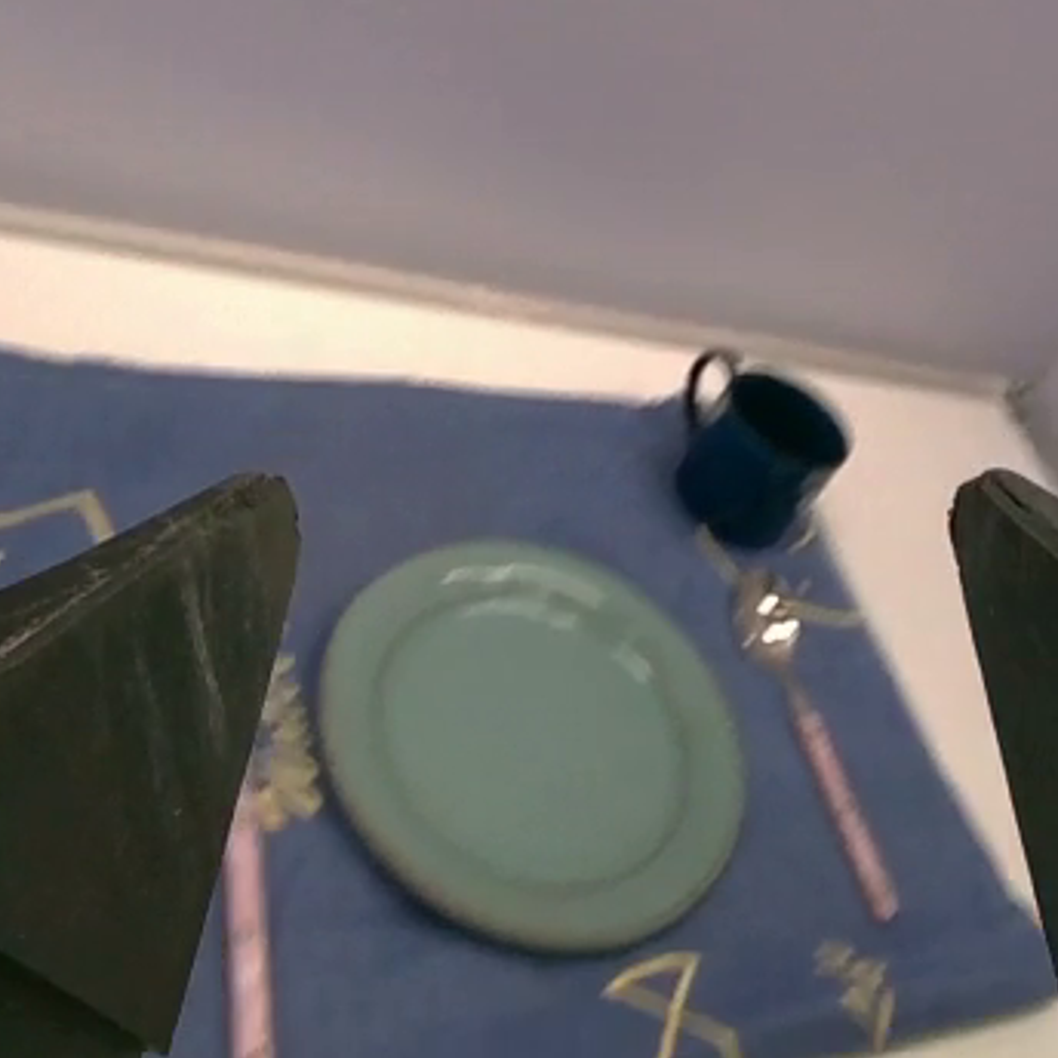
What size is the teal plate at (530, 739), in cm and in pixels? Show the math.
True size: about 21.7 cm
Edges: (370, 585), (690, 905)
Apparent size = sqrt((690 - 370)^2 + (905 - 585)^2) = 453 px
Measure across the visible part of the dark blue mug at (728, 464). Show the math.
True size: about 10.7 cm
Edges: (693, 512), (791, 382)
Apparent size = sqrt((791 - 693)^2 + (512 - 382)^2) = 163 px
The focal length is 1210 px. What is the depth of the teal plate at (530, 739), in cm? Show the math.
Distance from the camera = focal length * true size / apparent size = 1210 * 21.7 / 453 = 58.0 cm
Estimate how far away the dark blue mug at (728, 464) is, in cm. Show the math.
Distance from the camera = focal length * true size / apparent size = 1210 * 10.7 / 163 = 79.4 cm
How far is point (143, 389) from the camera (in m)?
0.64
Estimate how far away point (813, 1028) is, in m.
0.53
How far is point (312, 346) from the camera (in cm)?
73.3
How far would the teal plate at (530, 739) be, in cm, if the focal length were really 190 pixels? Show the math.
Distance from the camera = focal length * true size / apparent size = 190 * 21.7 / 453 = 9.1 cm
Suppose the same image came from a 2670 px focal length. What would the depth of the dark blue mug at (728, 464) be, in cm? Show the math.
Distance from the camera = focal length * true size / apparent size = 2670 * 10.7 / 163 = 175.3 cm
